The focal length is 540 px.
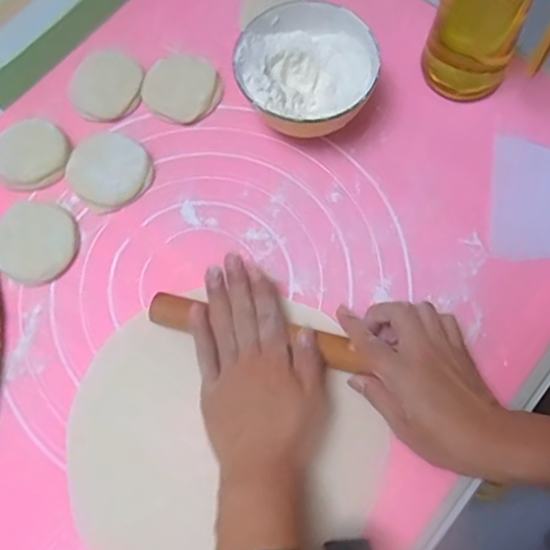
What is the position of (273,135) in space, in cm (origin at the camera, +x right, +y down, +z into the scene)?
(-0.1, -12.7, 50.3)

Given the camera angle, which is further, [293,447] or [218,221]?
[218,221]

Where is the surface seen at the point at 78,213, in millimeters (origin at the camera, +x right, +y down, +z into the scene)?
(-170, -53, 487)

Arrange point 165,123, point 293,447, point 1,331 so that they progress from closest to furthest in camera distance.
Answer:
1. point 293,447
2. point 1,331
3. point 165,123

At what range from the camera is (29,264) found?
0.464 m

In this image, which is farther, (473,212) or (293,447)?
(473,212)

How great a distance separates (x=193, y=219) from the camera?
478mm

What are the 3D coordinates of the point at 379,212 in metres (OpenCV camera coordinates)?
(0.091, -0.054, 0.472)

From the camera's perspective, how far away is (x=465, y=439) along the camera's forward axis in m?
0.347

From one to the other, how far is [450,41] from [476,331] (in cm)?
26.1

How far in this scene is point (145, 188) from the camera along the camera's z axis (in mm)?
490

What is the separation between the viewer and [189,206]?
483mm

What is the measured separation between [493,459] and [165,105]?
0.403 meters

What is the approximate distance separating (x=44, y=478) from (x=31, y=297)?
0.147 meters

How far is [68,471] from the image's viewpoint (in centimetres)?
42.0

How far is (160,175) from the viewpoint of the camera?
1.619 feet

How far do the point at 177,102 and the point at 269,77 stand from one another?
93 millimetres

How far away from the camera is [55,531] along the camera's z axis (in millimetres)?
406

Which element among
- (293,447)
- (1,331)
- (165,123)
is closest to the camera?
(293,447)

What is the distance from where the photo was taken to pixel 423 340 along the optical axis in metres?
0.378

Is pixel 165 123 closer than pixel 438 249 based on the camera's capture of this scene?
No

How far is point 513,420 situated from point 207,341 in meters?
0.223

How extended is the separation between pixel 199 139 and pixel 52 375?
24.1cm
